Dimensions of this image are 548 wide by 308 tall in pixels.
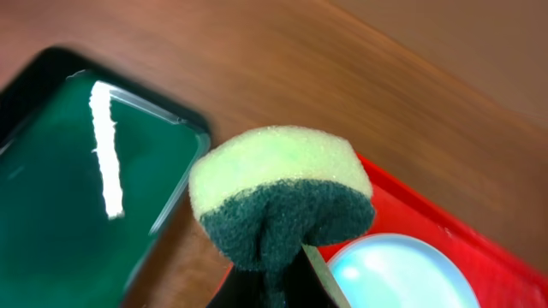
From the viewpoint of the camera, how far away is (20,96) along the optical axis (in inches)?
10.39

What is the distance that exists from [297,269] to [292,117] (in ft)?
0.972

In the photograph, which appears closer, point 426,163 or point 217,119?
point 217,119

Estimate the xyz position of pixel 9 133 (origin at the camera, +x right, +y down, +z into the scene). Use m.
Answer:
(-0.259, -0.021, 0.269)

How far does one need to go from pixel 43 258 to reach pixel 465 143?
1.746 ft

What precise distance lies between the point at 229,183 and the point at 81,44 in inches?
14.29

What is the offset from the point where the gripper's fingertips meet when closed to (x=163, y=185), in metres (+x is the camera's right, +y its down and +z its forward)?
(-0.116, -0.002, 0.197)

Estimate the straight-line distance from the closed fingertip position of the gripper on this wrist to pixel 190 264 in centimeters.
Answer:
21.7

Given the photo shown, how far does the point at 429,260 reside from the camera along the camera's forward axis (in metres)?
0.330

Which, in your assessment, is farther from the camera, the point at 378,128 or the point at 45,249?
the point at 378,128

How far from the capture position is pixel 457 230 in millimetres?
355

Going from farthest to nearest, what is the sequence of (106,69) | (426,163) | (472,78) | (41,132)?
(472,78) → (426,163) → (106,69) → (41,132)

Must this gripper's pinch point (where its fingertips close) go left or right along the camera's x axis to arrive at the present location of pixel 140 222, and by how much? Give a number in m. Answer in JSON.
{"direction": "left", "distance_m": 0.133}

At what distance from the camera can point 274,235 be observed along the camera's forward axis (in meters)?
0.067

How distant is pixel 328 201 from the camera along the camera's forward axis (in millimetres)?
65

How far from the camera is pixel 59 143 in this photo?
11.04 inches

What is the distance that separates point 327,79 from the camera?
1.270 ft

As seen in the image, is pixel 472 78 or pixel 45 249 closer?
pixel 45 249

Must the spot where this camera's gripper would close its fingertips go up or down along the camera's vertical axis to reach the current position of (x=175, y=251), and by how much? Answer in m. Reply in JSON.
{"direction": "down", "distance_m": 0.064}

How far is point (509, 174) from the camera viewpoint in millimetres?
413

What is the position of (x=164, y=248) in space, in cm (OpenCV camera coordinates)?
(-11.1, 9.4, 27.8)

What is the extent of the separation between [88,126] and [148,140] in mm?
63

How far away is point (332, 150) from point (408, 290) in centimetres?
32.2

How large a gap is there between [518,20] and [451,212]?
251 millimetres

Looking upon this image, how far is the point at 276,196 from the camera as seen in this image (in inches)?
2.37

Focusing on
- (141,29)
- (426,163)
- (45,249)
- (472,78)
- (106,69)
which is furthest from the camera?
(472,78)

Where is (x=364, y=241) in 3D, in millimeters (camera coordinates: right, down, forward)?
(103, 100, 319)
